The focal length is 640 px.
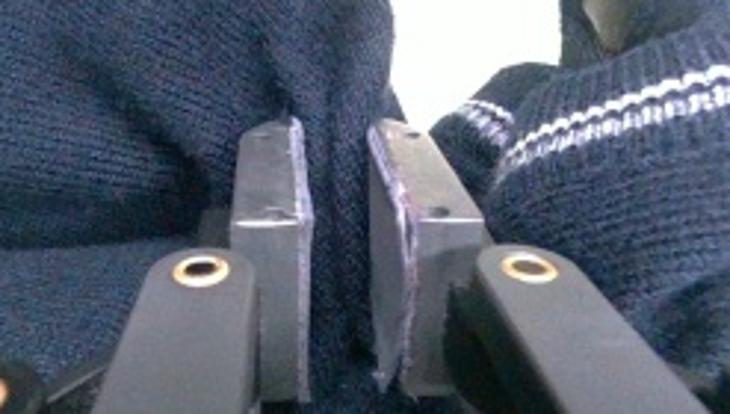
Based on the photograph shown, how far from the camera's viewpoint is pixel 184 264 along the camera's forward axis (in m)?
0.079

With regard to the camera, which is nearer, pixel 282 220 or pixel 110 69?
pixel 282 220

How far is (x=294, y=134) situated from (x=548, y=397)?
0.229ft

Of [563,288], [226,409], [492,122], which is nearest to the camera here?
[226,409]

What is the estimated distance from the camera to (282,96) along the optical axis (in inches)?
4.82

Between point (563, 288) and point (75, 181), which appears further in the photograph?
point (75, 181)

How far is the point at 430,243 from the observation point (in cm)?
9.0

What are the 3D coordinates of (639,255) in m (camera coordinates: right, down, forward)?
(0.038, 0.007, 0.095)

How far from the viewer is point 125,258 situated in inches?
4.55

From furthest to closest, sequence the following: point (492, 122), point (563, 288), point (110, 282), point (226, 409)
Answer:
point (492, 122), point (110, 282), point (563, 288), point (226, 409)

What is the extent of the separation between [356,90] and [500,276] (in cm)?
5.6

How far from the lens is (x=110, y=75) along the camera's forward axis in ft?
0.378

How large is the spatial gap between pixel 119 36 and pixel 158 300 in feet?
0.200

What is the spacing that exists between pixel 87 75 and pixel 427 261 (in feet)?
0.239

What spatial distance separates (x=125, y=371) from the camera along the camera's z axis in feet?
0.200

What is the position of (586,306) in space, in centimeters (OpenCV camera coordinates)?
(2.5, 1.1, 7.5)

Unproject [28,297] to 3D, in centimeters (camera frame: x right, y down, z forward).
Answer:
(-5.8, 1.5, 10.4)

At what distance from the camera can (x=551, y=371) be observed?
0.065m

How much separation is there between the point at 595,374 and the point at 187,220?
8.7 centimetres

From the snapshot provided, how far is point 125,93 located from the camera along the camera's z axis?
0.382ft

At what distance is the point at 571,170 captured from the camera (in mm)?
111

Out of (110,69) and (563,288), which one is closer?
(563,288)

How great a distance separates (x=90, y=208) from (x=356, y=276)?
0.172 feet
